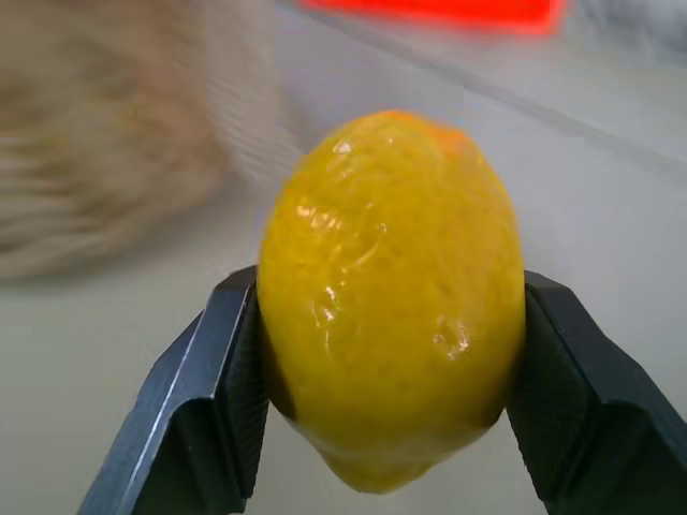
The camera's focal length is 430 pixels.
I want to know how far the lemon seen at (392, 295) is from the camera. Give it in mm. Around 60mm
The surface at (465, 321) is how far from the camera in mm? Around 62mm
Depth to the surface at (362, 283), please. Give it in mm. Around 61mm
